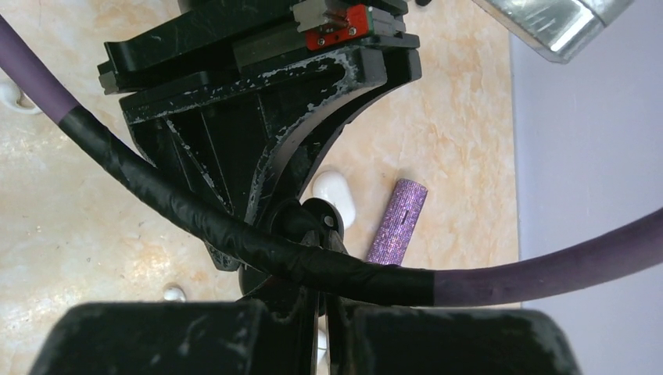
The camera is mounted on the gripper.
The distance from the camera to the spot at pixel (370, 62) is 9.1 cm.
The range from the camera to the spot at pixel (632, 100) is 42.2 cm.
The distance between the lens and the spot at pixel (525, 110) is 53.5 cm.
The z-distance from the camera to the spot at pixel (340, 44) is 9.0 cm.
Comparing the spot at pixel (489, 158) with the spot at pixel (255, 24), the object at greater depth is the spot at pixel (489, 158).
The spot at pixel (266, 24) lies at roughly 9.1 cm from the camera.
